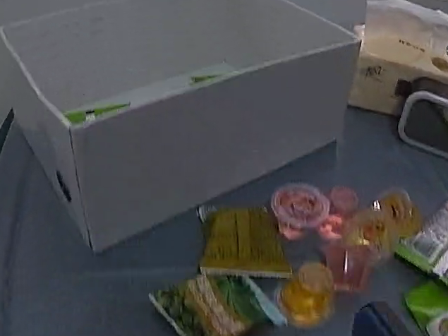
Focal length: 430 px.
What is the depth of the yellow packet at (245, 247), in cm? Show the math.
Real size: about 5.3 cm
Edge pixels: (244, 275), (247, 207)
Apparent size = sqrt((247 - 244)^2 + (275 - 207)^2) = 68 px
Depth = focal length * real size / apparent size = 430 * 5.3 / 68 = 33.5 cm
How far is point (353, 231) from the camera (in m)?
0.319
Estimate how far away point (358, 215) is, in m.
0.322
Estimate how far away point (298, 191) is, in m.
0.351
